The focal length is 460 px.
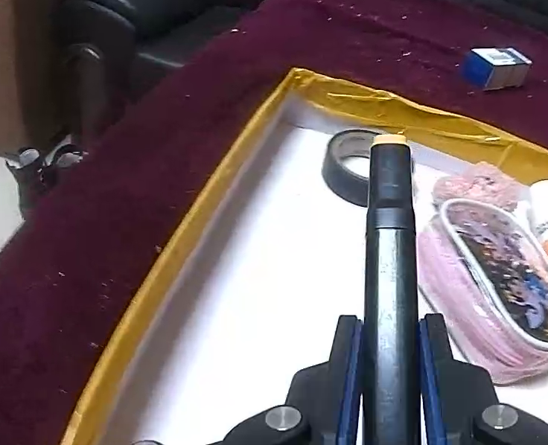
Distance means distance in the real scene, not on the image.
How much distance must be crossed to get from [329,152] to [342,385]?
8.25 inches

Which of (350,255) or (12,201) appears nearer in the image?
(350,255)

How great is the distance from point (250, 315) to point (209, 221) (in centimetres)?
5.4

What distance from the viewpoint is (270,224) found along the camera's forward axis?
0.25 meters

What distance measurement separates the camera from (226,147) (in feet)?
0.96

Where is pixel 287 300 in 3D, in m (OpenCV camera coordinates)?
(0.006, 0.037, 0.219)

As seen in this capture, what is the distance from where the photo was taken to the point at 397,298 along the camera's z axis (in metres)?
0.11

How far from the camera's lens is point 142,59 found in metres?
1.15

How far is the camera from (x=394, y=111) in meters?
0.30

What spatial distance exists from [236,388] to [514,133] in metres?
0.34

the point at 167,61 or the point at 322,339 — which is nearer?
the point at 322,339

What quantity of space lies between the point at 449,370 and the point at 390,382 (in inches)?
0.78

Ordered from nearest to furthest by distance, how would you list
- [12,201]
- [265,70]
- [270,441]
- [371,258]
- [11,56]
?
[270,441], [371,258], [265,70], [11,56], [12,201]

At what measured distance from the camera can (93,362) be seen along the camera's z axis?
0.18 meters

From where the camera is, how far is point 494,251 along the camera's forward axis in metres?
0.21

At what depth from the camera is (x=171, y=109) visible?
315 millimetres

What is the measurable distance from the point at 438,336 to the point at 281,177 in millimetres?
195

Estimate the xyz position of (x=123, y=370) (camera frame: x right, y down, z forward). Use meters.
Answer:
(-0.059, 0.054, 0.160)

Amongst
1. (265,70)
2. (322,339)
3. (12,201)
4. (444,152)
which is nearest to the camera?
(322,339)

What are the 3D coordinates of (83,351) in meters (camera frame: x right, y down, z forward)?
(-0.086, 0.055, 0.185)

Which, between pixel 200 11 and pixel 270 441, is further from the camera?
pixel 200 11

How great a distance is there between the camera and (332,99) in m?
0.31

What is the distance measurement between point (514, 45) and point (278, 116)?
0.46m
